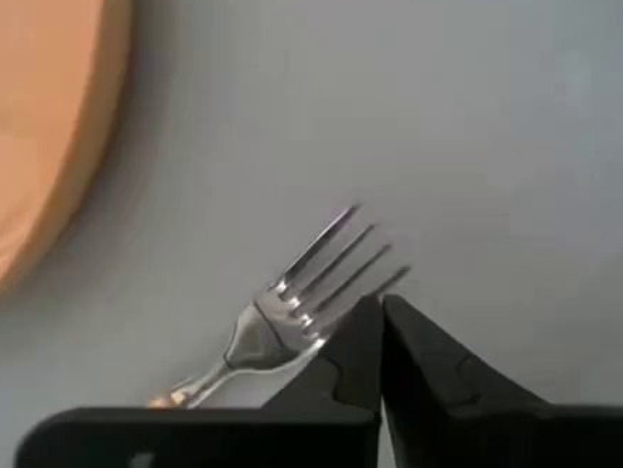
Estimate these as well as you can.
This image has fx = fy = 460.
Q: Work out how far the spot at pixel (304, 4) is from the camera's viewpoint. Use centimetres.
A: 14.4 cm
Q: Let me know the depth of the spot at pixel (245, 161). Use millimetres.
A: 153 mm
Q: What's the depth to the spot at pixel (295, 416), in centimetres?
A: 3.6 cm
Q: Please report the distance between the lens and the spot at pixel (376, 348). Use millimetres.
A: 76 mm
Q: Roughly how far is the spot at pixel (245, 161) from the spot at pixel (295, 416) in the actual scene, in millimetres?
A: 124 mm
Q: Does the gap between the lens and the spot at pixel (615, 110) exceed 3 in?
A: yes
